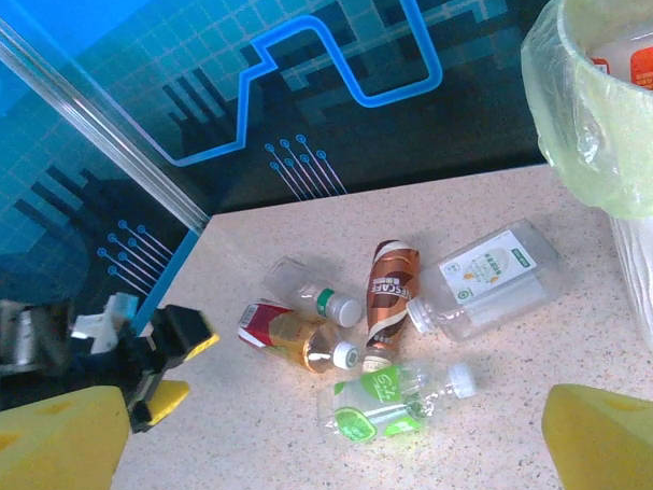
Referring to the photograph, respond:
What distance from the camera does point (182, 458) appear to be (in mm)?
568

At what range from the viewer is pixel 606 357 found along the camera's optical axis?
380 mm

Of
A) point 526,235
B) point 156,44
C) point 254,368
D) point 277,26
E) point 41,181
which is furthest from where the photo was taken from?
point 41,181

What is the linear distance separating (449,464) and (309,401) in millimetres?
188

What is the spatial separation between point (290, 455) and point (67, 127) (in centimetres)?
74.1

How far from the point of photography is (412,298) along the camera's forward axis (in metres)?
0.484

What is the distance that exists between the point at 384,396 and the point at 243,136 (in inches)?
20.63

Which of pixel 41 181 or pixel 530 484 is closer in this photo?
pixel 530 484

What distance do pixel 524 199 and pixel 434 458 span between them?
1.101 feet

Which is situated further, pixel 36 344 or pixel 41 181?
pixel 41 181

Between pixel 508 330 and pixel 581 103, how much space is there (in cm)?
30.1

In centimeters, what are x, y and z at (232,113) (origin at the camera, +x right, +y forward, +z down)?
(-15.9, 71.5, -22.2)

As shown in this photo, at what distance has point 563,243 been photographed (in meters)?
0.473

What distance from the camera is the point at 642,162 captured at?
182 millimetres

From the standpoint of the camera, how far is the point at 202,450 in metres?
0.557

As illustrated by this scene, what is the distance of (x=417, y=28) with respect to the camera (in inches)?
19.57

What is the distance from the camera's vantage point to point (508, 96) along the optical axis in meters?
0.525

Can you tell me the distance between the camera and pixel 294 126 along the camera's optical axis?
2.264ft

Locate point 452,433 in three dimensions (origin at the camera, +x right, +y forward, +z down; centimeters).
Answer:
(12.4, 40.9, 18.5)

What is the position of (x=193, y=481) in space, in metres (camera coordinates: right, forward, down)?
(-0.171, 0.533, 0.304)

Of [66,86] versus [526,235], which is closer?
[526,235]

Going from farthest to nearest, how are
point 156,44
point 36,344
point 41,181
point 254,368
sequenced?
point 41,181 > point 156,44 > point 254,368 > point 36,344

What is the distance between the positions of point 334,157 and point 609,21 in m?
0.488
